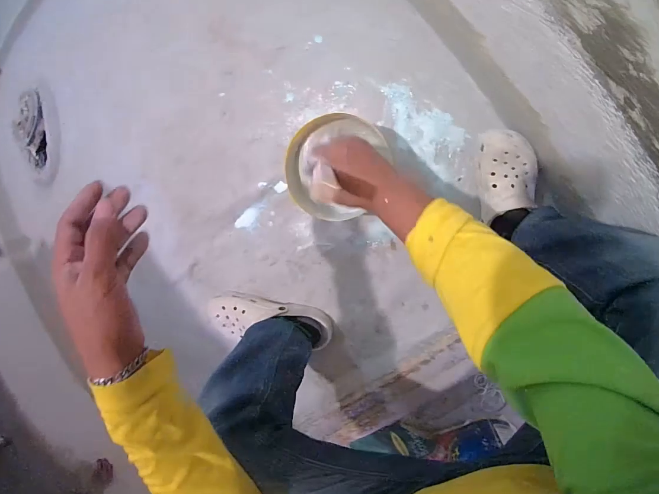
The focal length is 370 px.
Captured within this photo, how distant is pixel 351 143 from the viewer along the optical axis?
405 millimetres

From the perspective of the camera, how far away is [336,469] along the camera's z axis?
379 millimetres

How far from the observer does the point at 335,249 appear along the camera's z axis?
738 millimetres

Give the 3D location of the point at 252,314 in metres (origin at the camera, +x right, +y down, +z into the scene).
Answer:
(-0.160, 0.137, 0.734)

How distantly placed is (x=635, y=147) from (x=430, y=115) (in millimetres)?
420

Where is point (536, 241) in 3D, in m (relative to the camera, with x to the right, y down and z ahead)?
(0.279, -0.004, 0.444)

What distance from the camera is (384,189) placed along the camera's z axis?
1.279 feet

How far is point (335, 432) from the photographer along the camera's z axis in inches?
28.56

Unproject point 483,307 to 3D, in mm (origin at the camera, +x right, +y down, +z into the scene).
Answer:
(124, 51, 280)

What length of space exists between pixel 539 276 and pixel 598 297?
0.117 m

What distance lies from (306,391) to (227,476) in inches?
20.89

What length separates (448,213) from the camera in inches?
13.28

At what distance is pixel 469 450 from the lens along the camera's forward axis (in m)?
0.592

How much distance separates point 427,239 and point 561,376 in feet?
0.576

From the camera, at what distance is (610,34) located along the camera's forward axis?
196 millimetres

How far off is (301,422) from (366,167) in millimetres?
605

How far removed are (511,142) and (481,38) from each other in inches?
7.21

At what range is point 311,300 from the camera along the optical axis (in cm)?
75.8
